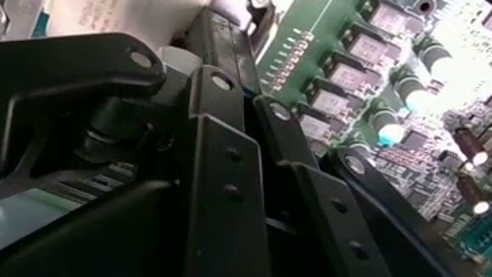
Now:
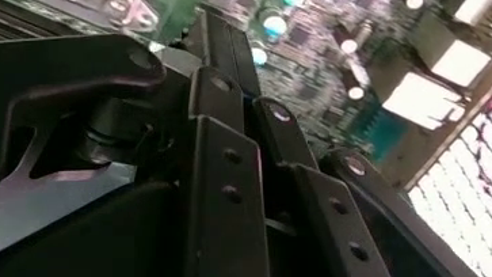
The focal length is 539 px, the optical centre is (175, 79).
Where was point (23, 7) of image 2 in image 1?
hidden
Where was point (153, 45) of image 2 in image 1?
hidden
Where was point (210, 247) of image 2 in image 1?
on the gripper
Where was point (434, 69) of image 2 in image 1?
out of view
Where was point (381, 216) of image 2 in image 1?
on the gripper
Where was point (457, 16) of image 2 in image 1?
out of view
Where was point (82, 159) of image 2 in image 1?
on the gripper
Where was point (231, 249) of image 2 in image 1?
on the gripper
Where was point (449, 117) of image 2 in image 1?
out of view
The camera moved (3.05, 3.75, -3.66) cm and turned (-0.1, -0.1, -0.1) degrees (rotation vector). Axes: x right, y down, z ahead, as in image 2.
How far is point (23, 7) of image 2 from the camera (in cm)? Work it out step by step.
Same point in image 1: hidden, so can't triangulate
Estimated depth ≈ 21.4 cm
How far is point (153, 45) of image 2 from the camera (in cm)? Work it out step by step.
Same point in image 1: hidden, so can't triangulate
Estimated depth ≈ 22.2 cm
